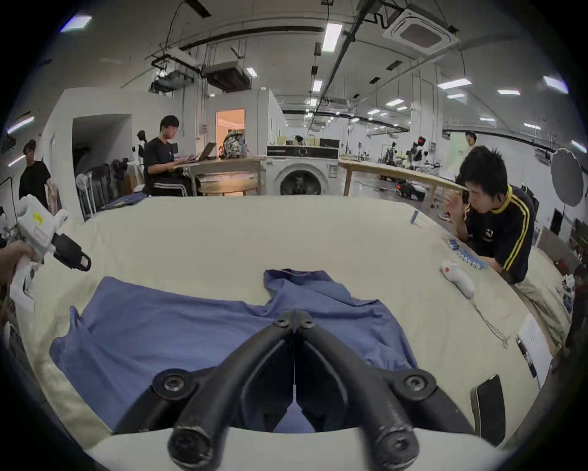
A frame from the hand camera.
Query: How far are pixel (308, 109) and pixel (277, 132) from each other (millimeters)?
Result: 1901 mm
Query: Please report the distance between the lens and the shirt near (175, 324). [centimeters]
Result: 22.8 cm
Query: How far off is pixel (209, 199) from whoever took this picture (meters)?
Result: 0.866 m
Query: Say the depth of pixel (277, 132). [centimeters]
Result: 690.3 cm
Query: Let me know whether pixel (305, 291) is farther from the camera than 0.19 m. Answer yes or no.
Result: Yes
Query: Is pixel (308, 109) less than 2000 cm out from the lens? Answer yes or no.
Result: Yes
